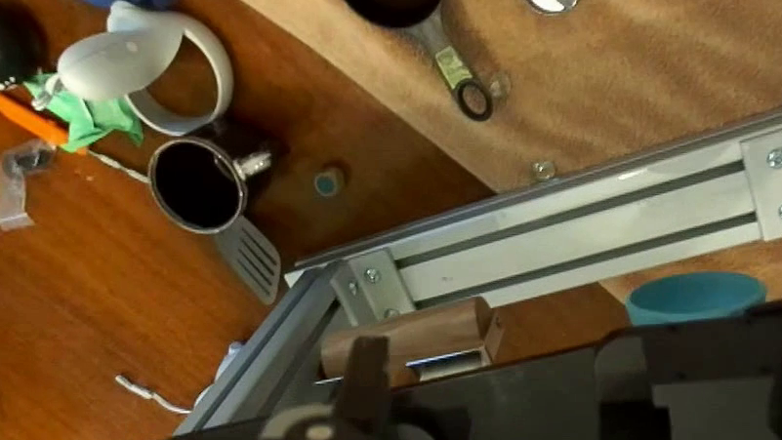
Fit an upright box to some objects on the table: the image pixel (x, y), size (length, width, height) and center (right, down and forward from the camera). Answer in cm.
1. black mug: [198, 180], [10.2, 7.3, 8.5], [-12.9, -4.8, 58.1] cm

